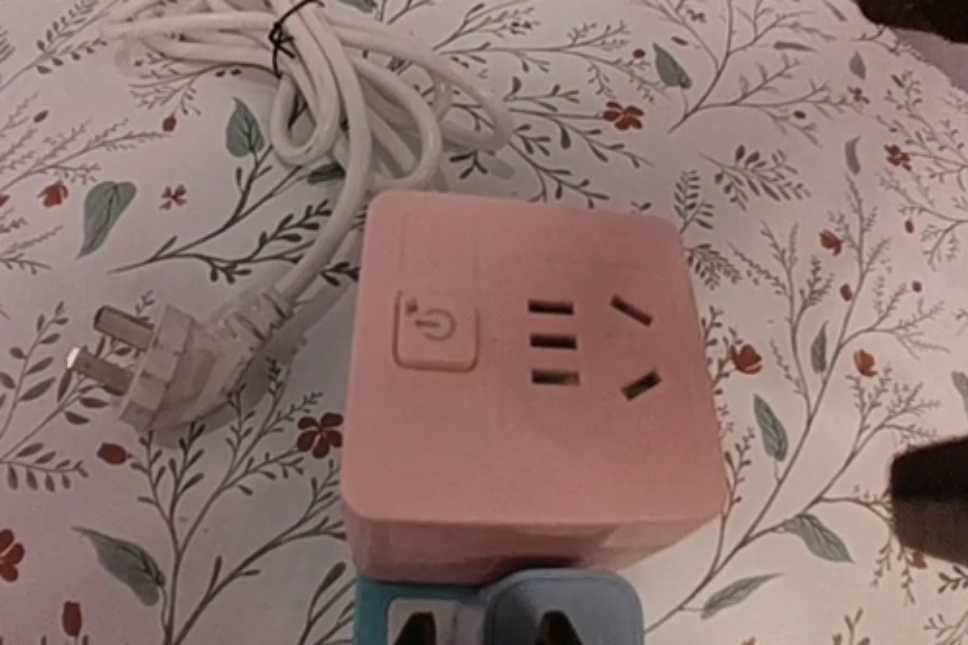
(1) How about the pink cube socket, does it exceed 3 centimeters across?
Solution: yes
